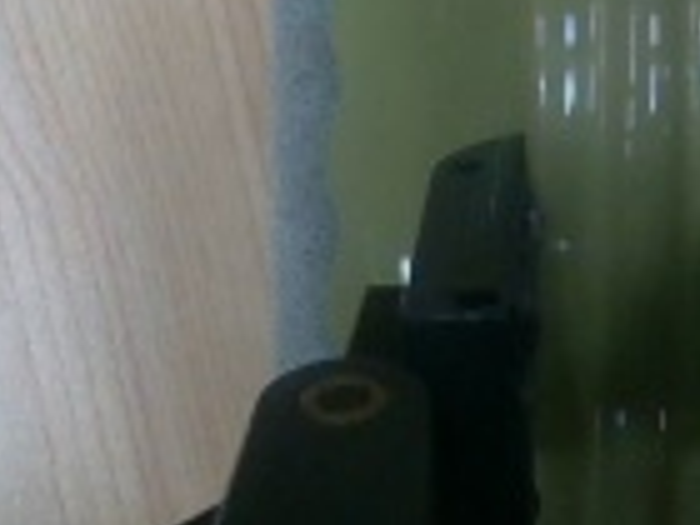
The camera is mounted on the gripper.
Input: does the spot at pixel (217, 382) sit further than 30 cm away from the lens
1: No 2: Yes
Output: 1
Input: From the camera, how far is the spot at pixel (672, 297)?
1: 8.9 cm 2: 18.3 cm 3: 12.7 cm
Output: 1
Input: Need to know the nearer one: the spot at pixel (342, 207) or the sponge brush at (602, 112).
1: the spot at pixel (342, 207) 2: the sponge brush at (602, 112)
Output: 2
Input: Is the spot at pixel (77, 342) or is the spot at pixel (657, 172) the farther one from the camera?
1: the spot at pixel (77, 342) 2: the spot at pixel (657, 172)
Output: 1
